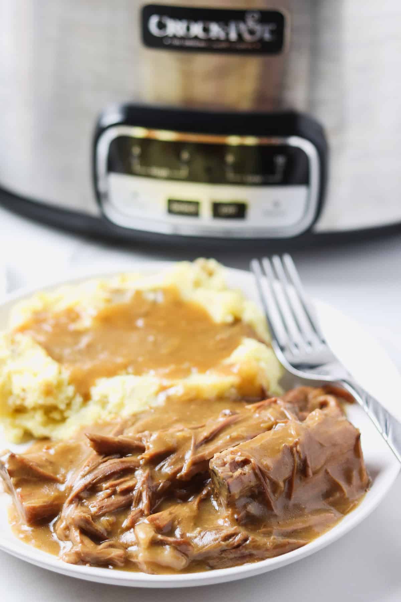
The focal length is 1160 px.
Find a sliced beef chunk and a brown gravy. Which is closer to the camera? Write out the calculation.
Sliced beef chunk: pixel (291, 469), depth ≈ 49.6 cm
Brown gravy: pixel (137, 339), depth ≈ 59.8 cm
Depths: 49.6 < 59.8
Closer: sliced beef chunk
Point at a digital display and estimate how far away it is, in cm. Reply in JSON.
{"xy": [209, 162], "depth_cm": 66.6}
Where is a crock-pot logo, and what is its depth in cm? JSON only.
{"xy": [213, 29], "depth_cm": 62.8}
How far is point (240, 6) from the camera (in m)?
0.62
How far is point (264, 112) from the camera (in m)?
0.65
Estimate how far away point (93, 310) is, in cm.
61.3
